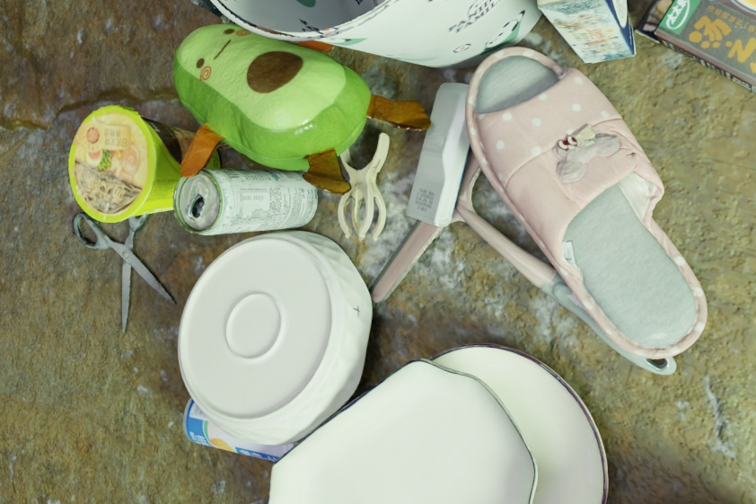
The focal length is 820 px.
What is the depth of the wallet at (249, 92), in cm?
83.7
